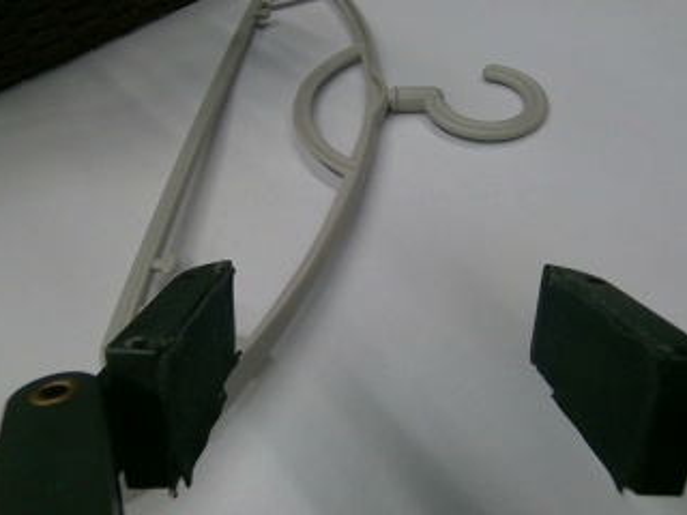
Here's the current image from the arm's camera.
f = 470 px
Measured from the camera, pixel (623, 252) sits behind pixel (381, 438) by 0.03m.
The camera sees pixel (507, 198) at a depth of 0.21m.
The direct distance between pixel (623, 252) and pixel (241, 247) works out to 0.16m.
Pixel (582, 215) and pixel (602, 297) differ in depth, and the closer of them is pixel (602, 297).
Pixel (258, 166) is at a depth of 0.24m.
